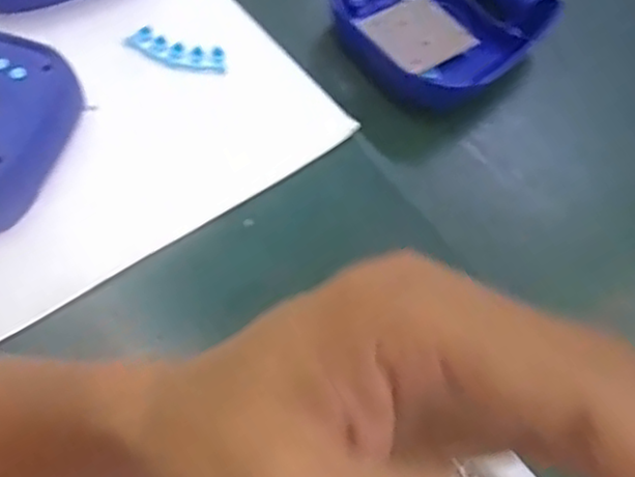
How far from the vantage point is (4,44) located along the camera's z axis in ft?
1.846

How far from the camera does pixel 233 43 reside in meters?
0.643

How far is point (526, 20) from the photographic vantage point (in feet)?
2.291

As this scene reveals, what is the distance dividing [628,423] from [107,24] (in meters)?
0.616

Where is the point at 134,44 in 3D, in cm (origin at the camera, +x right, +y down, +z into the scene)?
(-16.9, -17.4, 63.4)

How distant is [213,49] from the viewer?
2.106 ft

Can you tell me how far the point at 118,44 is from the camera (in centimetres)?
63.6

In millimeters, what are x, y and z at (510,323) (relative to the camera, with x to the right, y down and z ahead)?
(36, 17, 145)

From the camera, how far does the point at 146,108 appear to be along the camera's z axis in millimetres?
629

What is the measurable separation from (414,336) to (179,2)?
22.48 inches

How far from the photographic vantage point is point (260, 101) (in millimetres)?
638

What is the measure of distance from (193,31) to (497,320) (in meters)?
0.557

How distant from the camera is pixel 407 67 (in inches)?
26.12

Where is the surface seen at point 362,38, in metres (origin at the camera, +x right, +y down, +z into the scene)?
(0.033, -0.177, 0.675)

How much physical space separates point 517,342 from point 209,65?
54.3 centimetres

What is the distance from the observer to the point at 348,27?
67.6 cm
